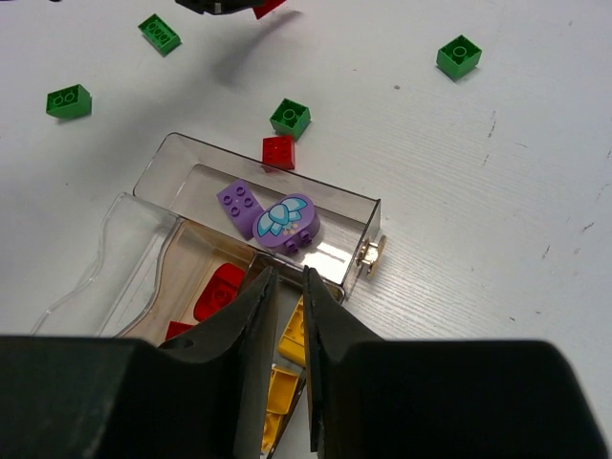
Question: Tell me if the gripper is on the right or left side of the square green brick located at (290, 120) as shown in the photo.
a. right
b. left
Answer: a

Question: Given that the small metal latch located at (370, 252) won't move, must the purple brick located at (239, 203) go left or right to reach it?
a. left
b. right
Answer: b

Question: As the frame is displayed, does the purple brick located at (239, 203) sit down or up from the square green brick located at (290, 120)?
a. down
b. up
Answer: a

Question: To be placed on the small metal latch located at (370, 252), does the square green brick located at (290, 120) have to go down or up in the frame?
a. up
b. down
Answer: b

